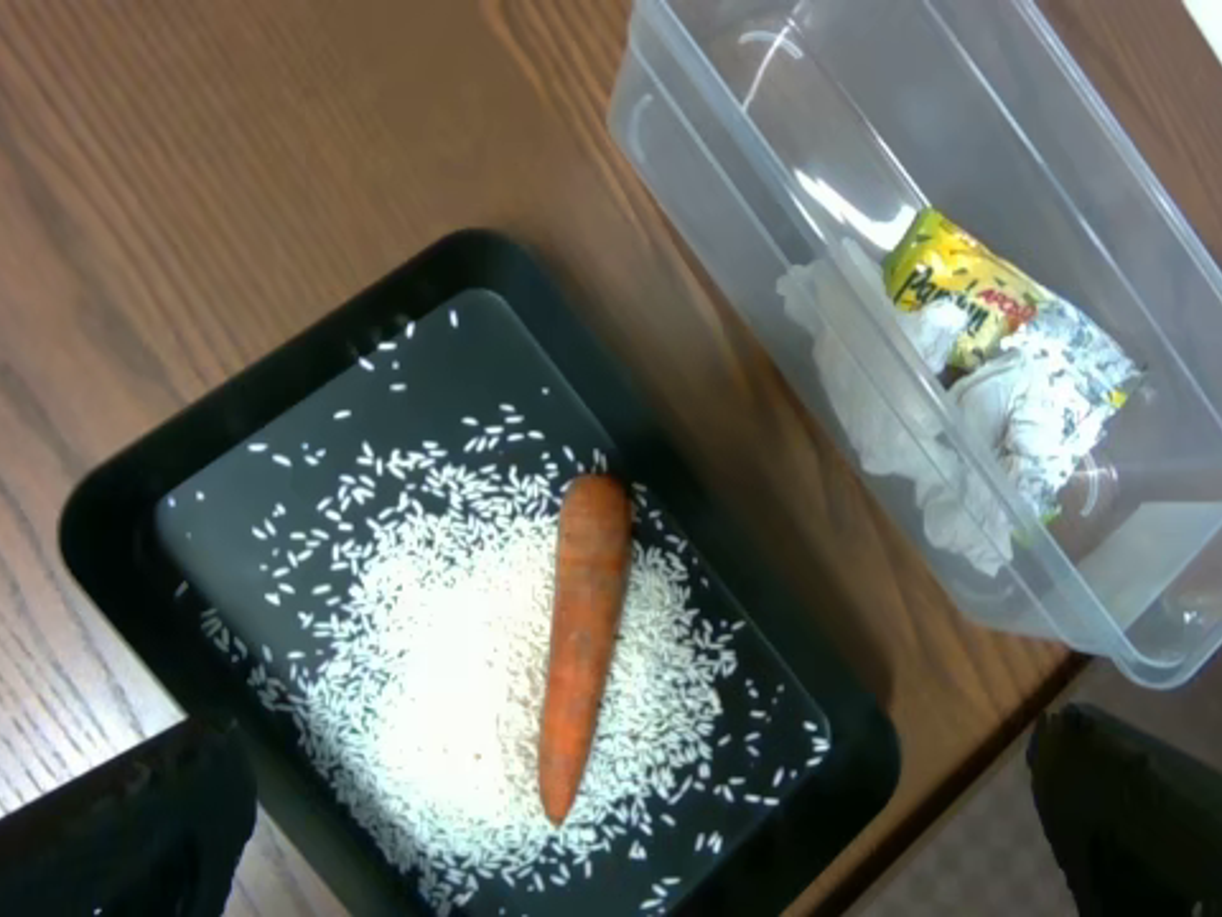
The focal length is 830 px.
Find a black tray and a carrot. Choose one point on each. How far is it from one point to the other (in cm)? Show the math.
Black tray: at (474, 271), depth ≈ 32.7 cm
Carrot: at (594, 520), depth ≈ 31.1 cm
Gap across the image ≈ 10.9 cm
Depth gap = 32.7 - 31.1 = 1.6 cm
Total distance = √(gap across the image² + depth gap²) = √(10.9² + 1.6²) = 11.0 cm
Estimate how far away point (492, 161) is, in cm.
34.7
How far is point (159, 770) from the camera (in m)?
0.080
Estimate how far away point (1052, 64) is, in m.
0.310
